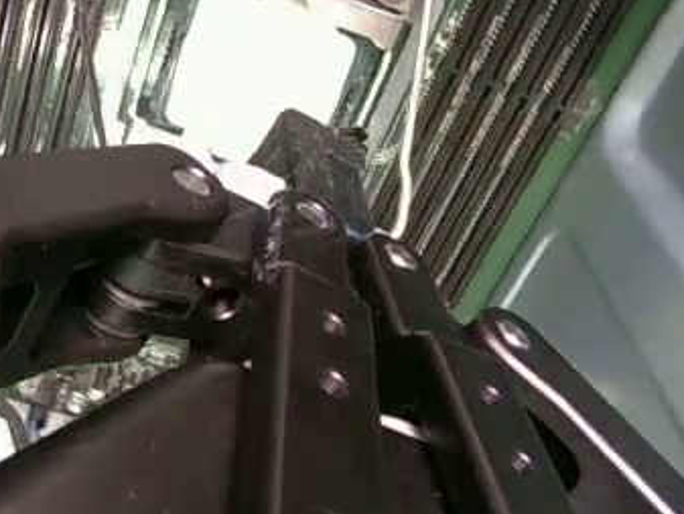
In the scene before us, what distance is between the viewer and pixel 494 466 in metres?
0.09

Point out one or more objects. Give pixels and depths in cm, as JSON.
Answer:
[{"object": "cpu", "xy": [246, 61], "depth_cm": 20.2}]

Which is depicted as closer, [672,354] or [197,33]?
[672,354]

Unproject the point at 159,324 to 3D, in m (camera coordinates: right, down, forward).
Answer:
(-0.025, 0.009, 0.109)

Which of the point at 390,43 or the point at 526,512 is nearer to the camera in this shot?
the point at 526,512

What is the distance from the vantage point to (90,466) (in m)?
0.07

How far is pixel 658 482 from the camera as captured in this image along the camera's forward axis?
0.11m

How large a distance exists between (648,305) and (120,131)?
0.454 ft

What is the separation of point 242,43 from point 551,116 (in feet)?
0.28

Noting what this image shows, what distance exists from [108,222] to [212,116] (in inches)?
4.68

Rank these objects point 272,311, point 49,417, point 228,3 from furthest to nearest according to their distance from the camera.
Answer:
1. point 49,417
2. point 228,3
3. point 272,311

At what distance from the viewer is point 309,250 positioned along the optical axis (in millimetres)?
111

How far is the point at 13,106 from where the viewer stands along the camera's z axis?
0.21 meters

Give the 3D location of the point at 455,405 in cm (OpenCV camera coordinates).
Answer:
(1.3, 1.7, 9.4)

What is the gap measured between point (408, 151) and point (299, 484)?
161 mm

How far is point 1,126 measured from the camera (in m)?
0.21

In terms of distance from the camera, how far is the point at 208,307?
113 millimetres

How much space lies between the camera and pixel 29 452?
0.224 ft
